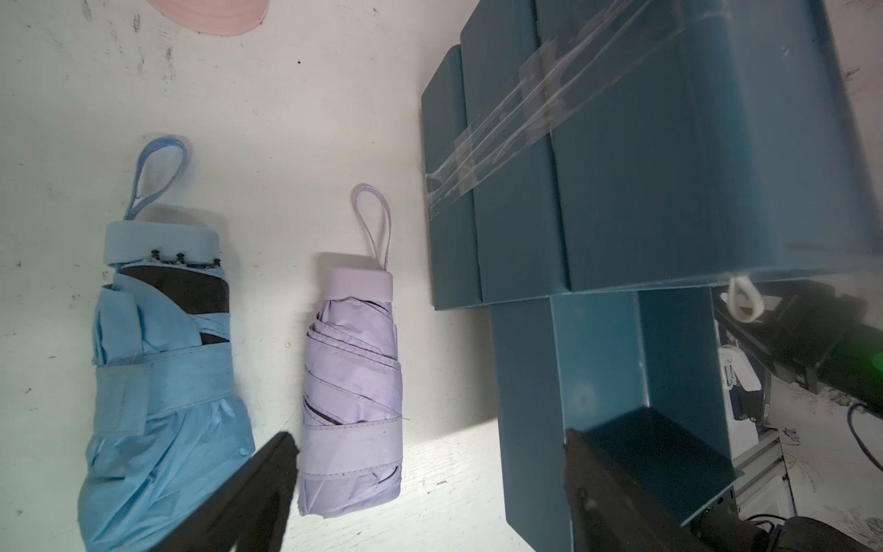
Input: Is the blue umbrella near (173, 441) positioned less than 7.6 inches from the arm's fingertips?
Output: Yep
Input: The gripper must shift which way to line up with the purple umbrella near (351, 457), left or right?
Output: Left
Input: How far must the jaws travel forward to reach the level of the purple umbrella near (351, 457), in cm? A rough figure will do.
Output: 7 centimetres
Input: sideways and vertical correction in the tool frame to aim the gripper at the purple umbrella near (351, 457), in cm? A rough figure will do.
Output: Left by 6 centimetres, down by 11 centimetres
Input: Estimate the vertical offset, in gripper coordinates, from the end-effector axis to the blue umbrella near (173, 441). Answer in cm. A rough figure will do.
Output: Down by 6 centimetres
